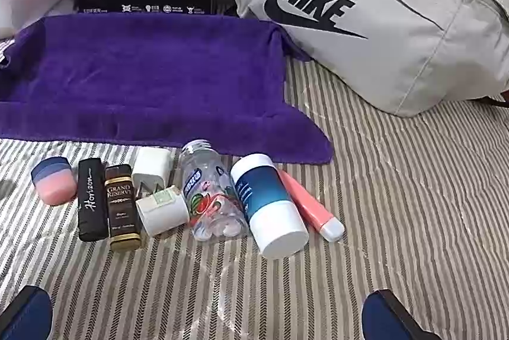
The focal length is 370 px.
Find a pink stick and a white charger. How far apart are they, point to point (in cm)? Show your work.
Pink stick: pixel (309, 206), depth ≈ 27.4 cm
White charger: pixel (151, 165), depth ≈ 28.1 cm
Offset in the image plane ≈ 12.6 cm
Depth offset = 28.1 − 27.4 = 0.7 cm
Total distance = √(offset in the image plane² + depth offset²) = √(12.6² + 0.7²) = 12.6 cm
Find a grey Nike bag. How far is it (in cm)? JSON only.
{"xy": [378, 7], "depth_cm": 31.0}
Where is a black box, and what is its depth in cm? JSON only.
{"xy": [91, 199], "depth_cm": 27.6}
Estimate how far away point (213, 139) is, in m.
0.311
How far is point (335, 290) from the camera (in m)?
0.239
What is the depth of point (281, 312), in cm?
22.7
